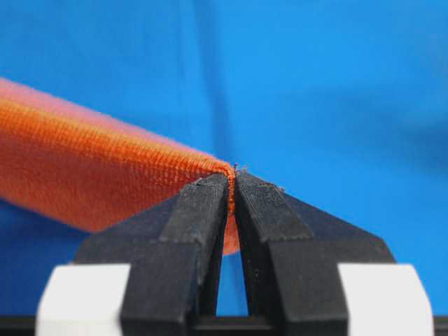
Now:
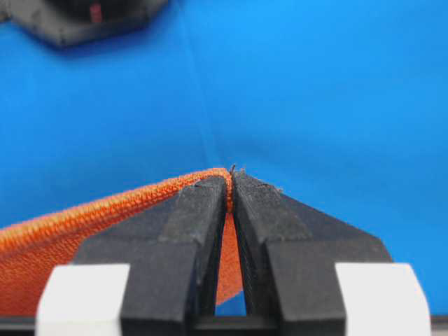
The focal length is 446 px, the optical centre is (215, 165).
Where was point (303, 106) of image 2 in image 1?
out of view
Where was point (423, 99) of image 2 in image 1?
out of view
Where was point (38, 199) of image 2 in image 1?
out of view
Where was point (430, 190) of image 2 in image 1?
[361, 23]
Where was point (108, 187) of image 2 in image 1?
out of view
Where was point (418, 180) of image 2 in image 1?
[354, 15]
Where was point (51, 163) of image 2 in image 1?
out of view
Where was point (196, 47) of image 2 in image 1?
out of view
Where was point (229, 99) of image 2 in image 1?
out of view
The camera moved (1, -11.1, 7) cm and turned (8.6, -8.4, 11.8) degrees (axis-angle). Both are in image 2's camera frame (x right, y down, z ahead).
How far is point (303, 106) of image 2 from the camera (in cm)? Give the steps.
Same point in image 1: out of view, so can't triangulate
Depth ≈ 35.3 cm
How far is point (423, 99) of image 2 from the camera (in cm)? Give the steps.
Same point in image 1: out of view, so can't triangulate
Depth ≈ 34.1 cm
